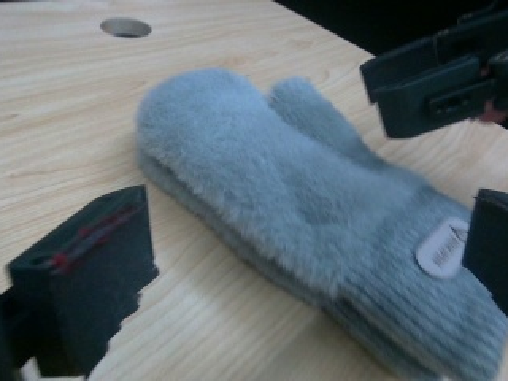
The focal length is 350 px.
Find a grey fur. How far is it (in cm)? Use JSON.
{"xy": [326, 213], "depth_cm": 16.4}
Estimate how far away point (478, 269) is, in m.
0.09
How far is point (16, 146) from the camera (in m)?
0.22
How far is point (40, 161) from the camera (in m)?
0.21
